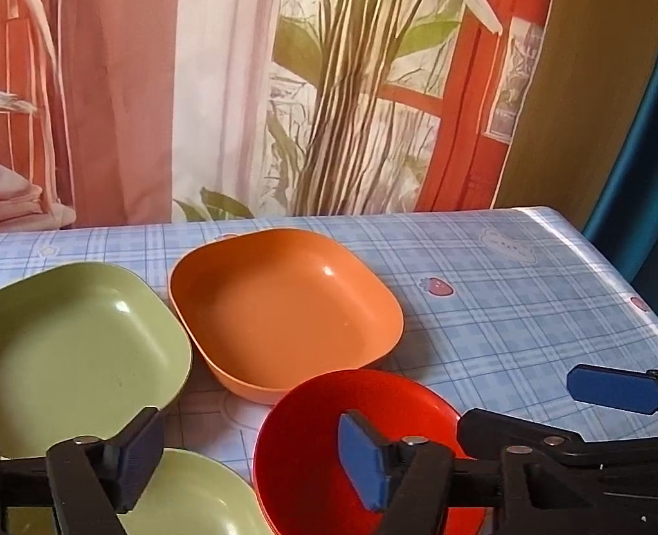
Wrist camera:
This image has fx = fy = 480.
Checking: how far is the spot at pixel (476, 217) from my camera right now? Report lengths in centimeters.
52.0 cm
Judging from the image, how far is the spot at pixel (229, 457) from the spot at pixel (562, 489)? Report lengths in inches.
7.8 in
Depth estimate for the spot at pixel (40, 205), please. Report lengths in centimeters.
44.9 cm
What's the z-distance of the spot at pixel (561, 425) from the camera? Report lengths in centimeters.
30.8 cm
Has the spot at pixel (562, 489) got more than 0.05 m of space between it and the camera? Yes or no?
yes
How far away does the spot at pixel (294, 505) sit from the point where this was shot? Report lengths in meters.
0.210 m
